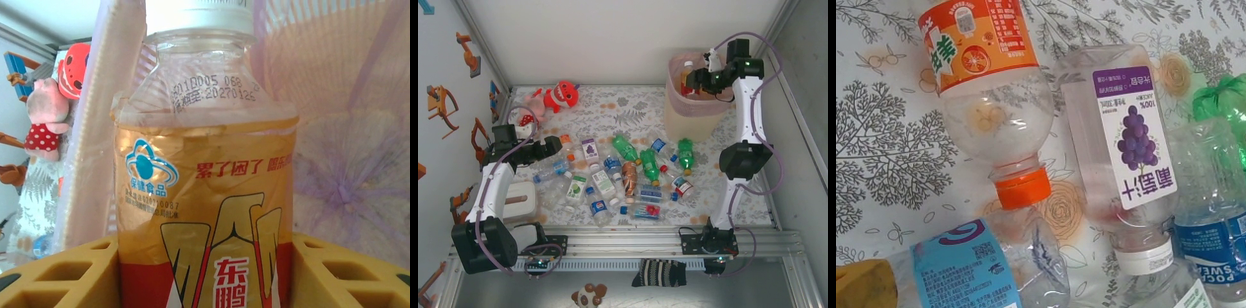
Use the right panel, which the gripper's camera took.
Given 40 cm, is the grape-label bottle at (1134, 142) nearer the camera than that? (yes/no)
Yes.
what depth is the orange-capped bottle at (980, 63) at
19.6 cm.
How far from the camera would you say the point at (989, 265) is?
17.3 cm.
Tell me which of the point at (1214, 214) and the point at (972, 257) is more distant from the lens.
The point at (1214, 214).
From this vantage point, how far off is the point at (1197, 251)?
28.6 cm.
